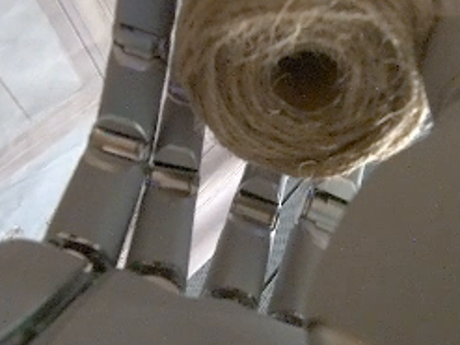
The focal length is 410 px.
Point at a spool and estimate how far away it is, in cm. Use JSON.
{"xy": [302, 0], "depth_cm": 8.1}
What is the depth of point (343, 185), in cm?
12.9
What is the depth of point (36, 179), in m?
0.521
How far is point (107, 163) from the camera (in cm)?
10.3
